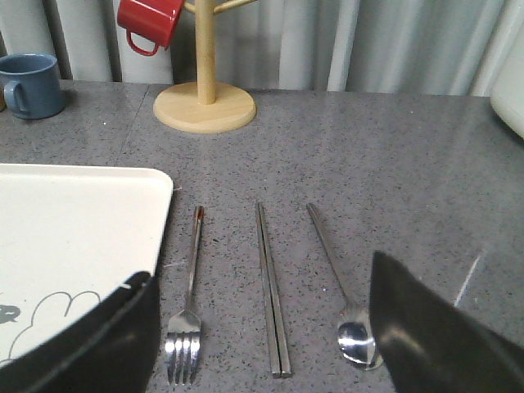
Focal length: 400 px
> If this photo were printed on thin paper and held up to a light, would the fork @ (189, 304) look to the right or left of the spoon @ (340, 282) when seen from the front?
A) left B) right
A
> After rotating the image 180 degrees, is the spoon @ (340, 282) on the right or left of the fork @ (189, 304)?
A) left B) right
A
